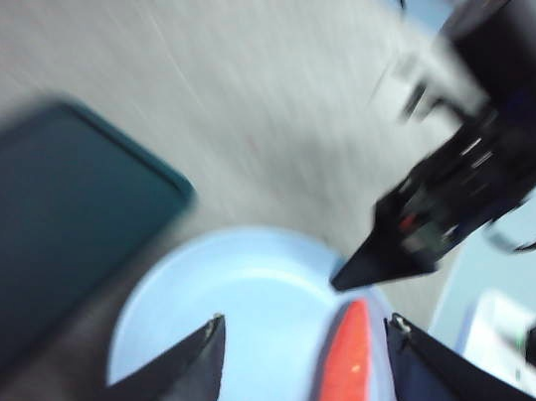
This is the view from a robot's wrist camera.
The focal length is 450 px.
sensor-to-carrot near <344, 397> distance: 13.1 in
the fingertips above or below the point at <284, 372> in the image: Above
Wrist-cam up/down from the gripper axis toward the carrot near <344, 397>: Down
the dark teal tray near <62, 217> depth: 13.9 in
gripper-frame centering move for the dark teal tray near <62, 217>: Left by 7.5 in, down by 1.4 in
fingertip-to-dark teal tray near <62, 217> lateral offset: Left by 7.5 in
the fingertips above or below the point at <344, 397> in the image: Above
